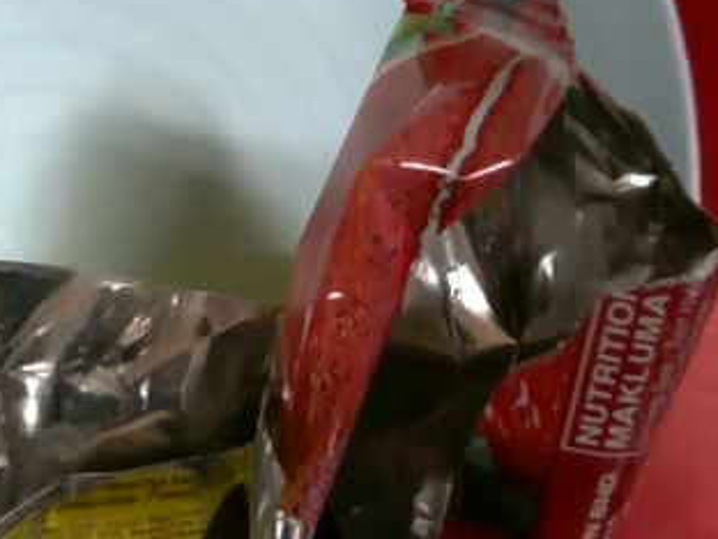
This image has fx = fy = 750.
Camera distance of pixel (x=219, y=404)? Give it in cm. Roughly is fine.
10 cm from the camera.
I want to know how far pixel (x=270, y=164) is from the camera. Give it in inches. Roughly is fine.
Close to 4 in.
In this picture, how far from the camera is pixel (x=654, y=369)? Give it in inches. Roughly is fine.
That's 4 in.
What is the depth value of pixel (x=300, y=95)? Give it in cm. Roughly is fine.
Roughly 11 cm.
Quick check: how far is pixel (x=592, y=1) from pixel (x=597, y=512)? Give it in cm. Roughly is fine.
They're about 7 cm apart.
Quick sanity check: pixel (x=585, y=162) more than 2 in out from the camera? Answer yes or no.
Yes.
